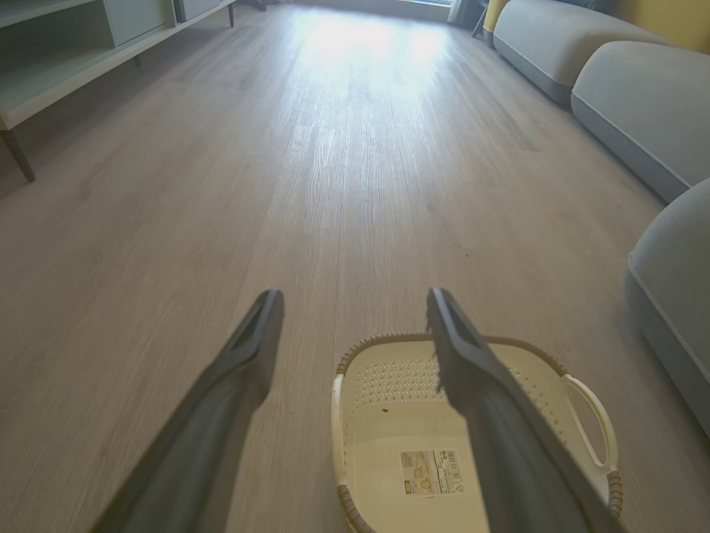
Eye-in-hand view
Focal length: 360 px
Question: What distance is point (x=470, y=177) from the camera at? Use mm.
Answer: 1108 mm.

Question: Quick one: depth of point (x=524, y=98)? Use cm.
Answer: 173.7 cm.

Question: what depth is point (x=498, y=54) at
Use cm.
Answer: 236.9 cm.

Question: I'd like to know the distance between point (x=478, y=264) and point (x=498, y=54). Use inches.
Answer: 87.9 in.

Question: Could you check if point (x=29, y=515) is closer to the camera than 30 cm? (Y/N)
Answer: N.

